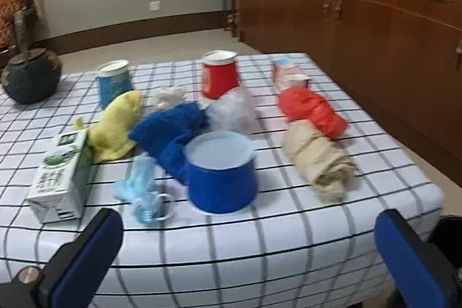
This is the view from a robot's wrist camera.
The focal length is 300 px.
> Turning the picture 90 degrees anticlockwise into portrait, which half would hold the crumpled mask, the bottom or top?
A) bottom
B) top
A)
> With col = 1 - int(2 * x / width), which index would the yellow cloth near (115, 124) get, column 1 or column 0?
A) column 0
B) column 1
B)
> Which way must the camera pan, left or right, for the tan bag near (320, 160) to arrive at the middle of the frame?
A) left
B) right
B)
